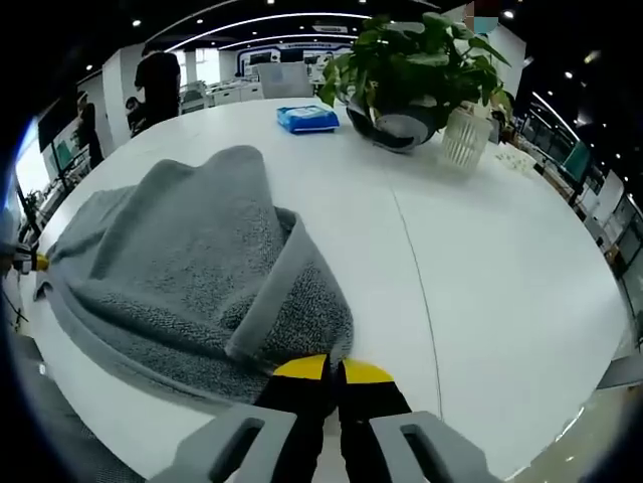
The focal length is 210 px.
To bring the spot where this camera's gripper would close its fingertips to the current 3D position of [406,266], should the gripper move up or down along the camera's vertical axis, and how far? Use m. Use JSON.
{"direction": "up", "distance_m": 0.048}

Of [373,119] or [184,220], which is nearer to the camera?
[184,220]

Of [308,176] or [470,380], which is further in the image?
[308,176]

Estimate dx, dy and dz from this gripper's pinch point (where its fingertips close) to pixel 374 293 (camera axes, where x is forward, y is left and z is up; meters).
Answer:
(0.024, -0.021, 0.029)

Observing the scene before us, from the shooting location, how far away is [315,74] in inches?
84.74

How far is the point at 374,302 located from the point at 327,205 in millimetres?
115

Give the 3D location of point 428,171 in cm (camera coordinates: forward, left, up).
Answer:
(30.7, -16.6, 14.3)

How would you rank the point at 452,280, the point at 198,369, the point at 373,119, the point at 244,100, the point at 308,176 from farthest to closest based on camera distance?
the point at 244,100 > the point at 373,119 > the point at 308,176 > the point at 452,280 > the point at 198,369

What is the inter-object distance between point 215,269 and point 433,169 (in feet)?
1.174

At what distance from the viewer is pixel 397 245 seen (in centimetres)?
18.6

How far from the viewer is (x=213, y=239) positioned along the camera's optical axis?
0.537 feet

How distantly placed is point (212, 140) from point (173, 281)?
388 millimetres

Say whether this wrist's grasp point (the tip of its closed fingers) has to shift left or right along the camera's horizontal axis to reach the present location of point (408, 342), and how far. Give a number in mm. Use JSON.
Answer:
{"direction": "right", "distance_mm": 42}

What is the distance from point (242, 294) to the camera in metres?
0.140

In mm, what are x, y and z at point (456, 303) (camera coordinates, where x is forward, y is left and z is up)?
(149, -104, -38)

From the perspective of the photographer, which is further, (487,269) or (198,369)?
(487,269)

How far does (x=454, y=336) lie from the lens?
130mm

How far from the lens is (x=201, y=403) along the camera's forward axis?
0.299ft

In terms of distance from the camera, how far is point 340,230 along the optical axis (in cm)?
19.2

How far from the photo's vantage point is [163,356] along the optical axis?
10.0 cm

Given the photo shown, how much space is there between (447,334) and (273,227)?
16.4cm

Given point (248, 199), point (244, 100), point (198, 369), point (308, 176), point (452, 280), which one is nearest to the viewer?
point (198, 369)

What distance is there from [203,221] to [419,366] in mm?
215

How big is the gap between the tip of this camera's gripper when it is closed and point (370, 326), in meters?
0.020

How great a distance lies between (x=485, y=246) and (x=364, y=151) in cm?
24.7

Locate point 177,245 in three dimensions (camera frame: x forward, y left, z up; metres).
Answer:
(0.157, 0.139, 0.011)

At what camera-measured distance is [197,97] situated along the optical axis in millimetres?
1636
